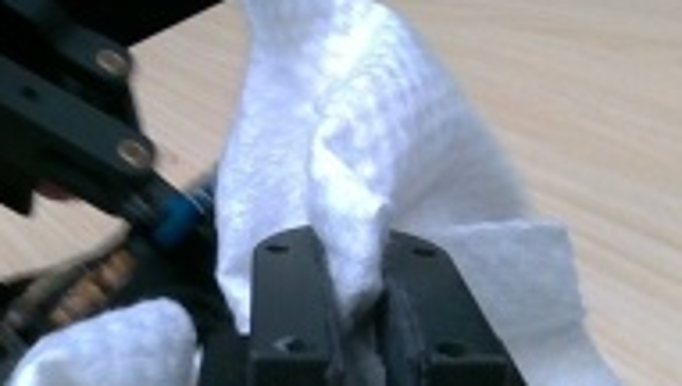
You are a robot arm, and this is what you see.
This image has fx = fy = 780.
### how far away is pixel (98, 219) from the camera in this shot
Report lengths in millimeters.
364

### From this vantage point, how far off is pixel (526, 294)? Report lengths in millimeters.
125

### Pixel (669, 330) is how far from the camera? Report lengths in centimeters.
24.9

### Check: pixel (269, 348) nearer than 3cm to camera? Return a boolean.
False

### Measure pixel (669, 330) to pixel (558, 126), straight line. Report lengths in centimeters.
12.7

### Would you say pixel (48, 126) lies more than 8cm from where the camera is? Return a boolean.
True

